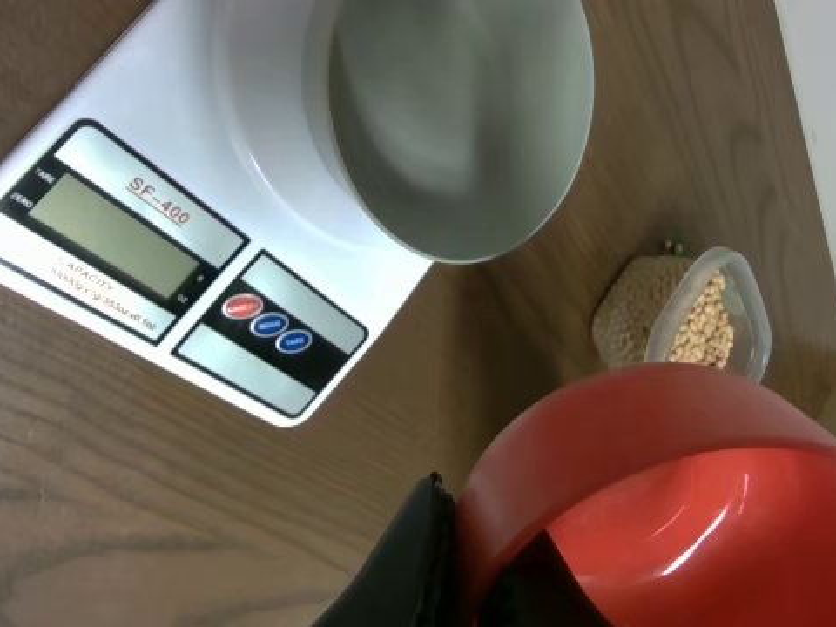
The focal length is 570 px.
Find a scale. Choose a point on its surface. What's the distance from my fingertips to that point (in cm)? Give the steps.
Where the fingertips would meet: at (467, 514), depth: about 9.5 cm
Scale: at (168, 216), depth: about 20.4 cm
Forward = object depth - fingertip depth = 20.4 - 9.5 = 10.9 cm
Right of the fingertips: about -11.0 cm
Down from the fingertips: about -6.9 cm
Total distance = sqrt(forward^2 + right^2 + down^2) = sqrt(10.9^2 + (-11.0)^2 + (-6.9)^2) = 17.0 cm
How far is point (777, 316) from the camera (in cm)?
63.3
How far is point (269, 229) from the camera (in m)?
0.23
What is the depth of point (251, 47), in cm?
19.1
